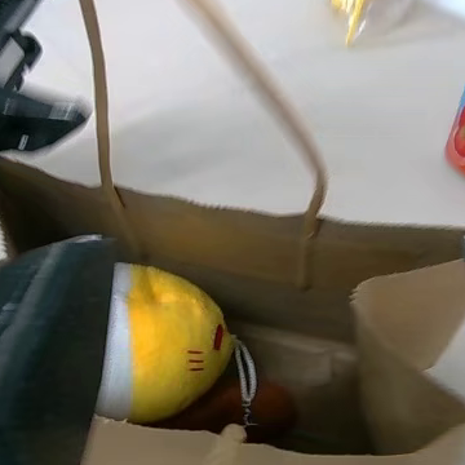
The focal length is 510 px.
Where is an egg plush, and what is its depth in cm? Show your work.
Location: (168, 351)
Endpoints: (158, 419), (177, 277)
Apparent span = sqrt((177 - 158)^2 + (419 - 277)^2) = 143 px
Real span: about 6.2 cm
Depth = focal length * real span / apparent span = 510 * 6.2 / 143 = 22.1 cm
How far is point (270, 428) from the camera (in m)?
0.24
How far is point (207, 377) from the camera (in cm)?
22.7
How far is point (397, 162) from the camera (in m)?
0.41
